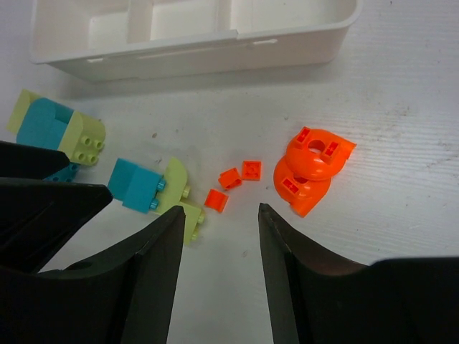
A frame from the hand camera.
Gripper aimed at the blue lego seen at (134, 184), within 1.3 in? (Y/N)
N
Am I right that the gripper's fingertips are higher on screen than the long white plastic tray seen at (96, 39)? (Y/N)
N
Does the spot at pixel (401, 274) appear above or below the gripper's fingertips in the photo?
Below
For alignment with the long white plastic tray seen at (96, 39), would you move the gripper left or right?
Left
